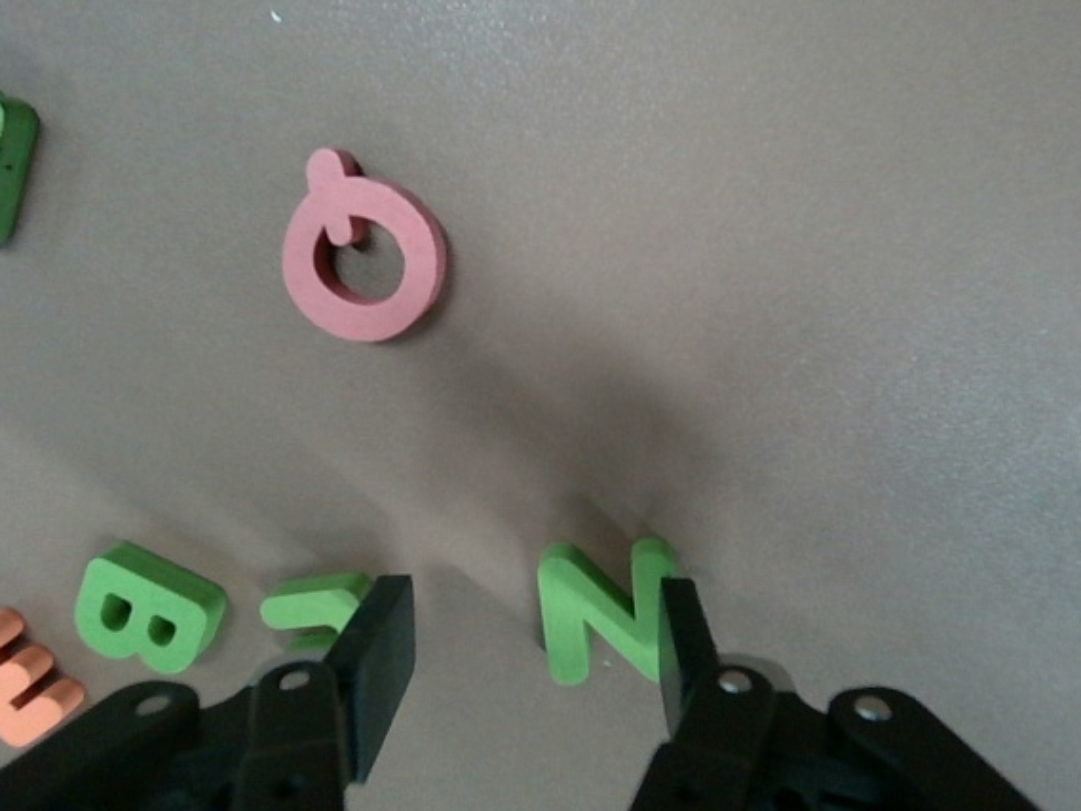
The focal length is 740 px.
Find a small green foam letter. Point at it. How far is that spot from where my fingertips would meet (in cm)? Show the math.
Where the fingertips would meet: pixel (533, 641), depth ≈ 16.4 cm
Small green foam letter: pixel (149, 610), depth ≈ 17.0 cm
Forward = object depth − fingertip depth = 17.0 − 16.4 = 0.6 cm
Right of the fingertips ≈ -9.0 cm
Down from the fingertips ≈ -0.4 cm
Total distance = √(forward² + right² + down²) = √(0.6² + (-9.0)² + (-0.4)²) = 9.0 cm
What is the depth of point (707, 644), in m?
0.13
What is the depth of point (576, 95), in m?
0.14
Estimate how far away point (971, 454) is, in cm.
15.3
